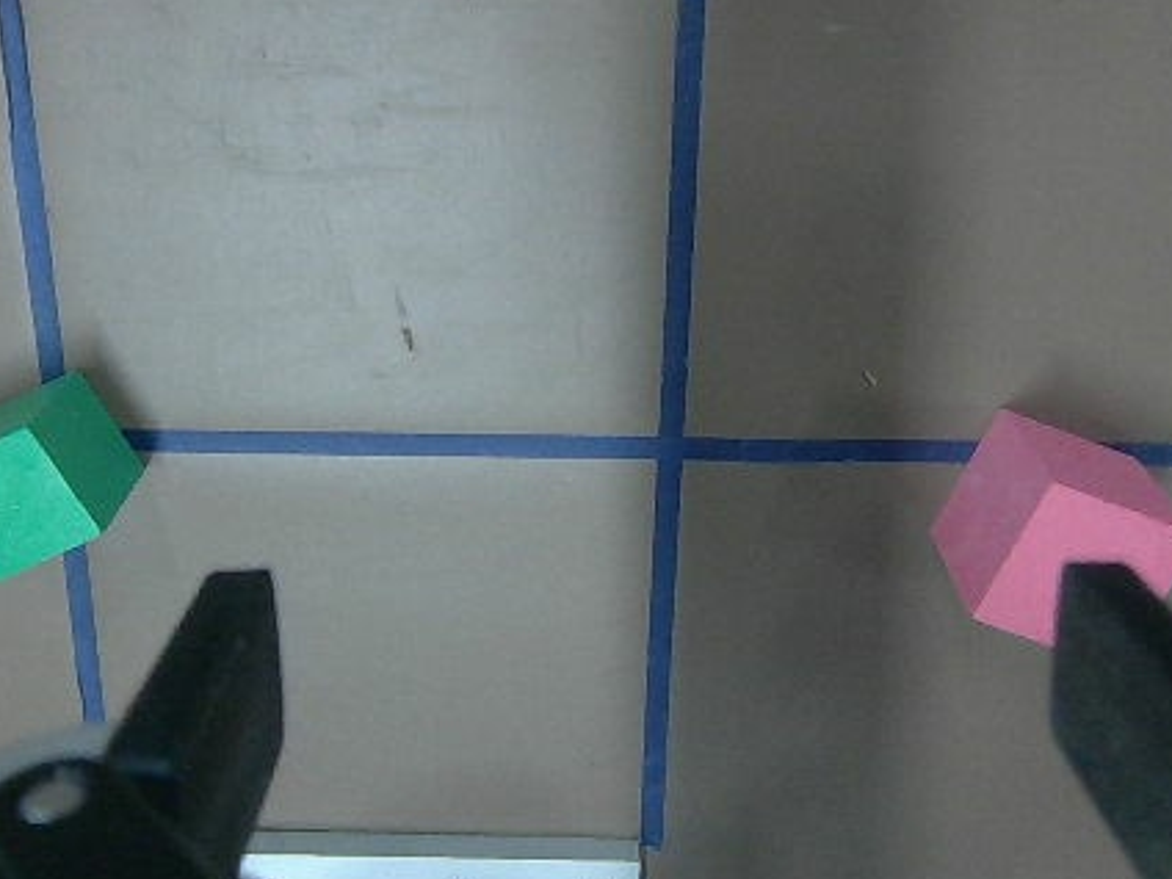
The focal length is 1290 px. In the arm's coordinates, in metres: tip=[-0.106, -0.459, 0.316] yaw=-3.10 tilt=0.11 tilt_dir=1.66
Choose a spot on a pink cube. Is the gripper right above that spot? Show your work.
Pink cube: at (1043, 498)
Going straight down, the gripper lands at: (619, 110)
Gap right in the image ~ 0.145 m
Gap up in the image ~ -0.126 m
Image right, in the arm's axes = (cos(yaw), sin(yaw)) = (cos(-3.10), sin(-3.10)) = (-0.999, -0.042)
Image up, in the arm's axes = (-sin(yaw), cos(yaw)) = (0.042, -0.999)
Move = gap right * image right + gap up * image up = 0.145 * (-0.999, -0.042) + (-0.126) * (0.042, -0.999) = (-0.150, 0.120) m
New position = tip + move = (-0.106, -0.459) + (-0.150, 0.120) = (-0.256, -0.339) m
Distance to move = sqrt((-0.150)**2 + 0.120**2) = 0.192 m
Lined up (within 0.02 m)? 0.192 >= 0.02, so no
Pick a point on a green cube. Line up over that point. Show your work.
Green cube: at (31, 485)
Going straight down, the gripper lands at: (619, 110)
Gap right in the image ~ -0.206 m
Gap up in the image ~ -0.120 m
Image right, in the arm's axes = (cos(yaw), sin(yaw)) = (cos(-3.10), sin(-3.10)) = (-0.999, -0.042)
Image up, in the arm's axes = (-sin(yaw), cos(yaw)) = (0.042, -0.999)
Move = gap right * image right + gap up * image up = -0.206 * (-0.999, -0.042) + (-0.120) * (0.042, -0.999) = (0.201, 0.129) m
New position = tip + move = (-0.106, -0.459) + (0.201, 0.129) = (0.095, -0.330) m
Distance to move = sqrt(0.201**2 + 0.129**2) = 0.239 m
Lined up before the move (within 0.02 m)? 0.239 >= 0.02, so no
